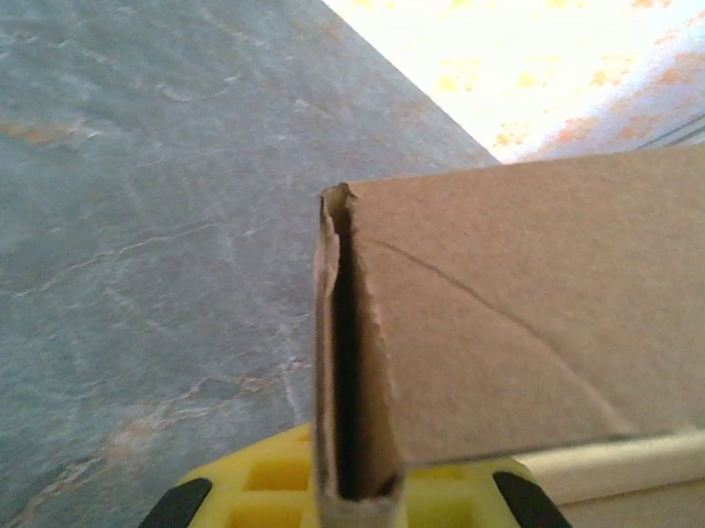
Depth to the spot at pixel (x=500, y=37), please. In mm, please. Around 429 mm.
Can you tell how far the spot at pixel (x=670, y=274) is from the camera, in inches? Around 2.4 in.
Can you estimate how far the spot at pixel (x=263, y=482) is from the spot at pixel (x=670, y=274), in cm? Around 6.9 cm.
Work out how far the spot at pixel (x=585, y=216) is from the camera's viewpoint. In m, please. Around 0.068 m.
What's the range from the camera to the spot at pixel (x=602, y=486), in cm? Around 14.8 cm.
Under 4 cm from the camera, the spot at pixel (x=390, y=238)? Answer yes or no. No.
